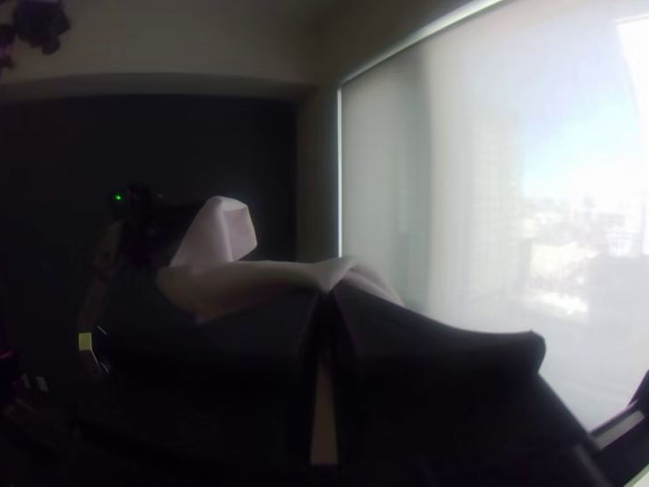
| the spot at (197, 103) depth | 159 cm. |
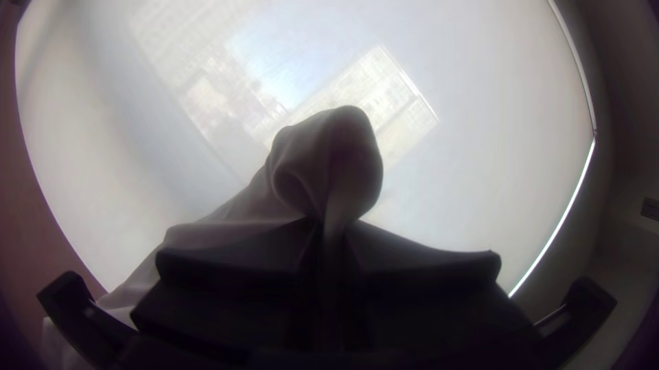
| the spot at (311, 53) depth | 35 cm. |
